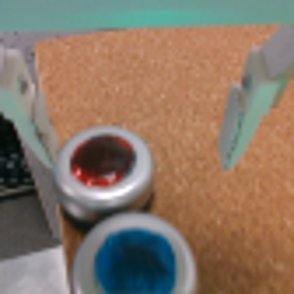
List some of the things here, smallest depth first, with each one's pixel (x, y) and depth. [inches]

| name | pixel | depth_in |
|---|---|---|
| white container with blue | [127, 253] | 7.7 |
| silver container with red | [103, 169] | 9.3 |
| black keyboard | [15, 176] | 72.5 |

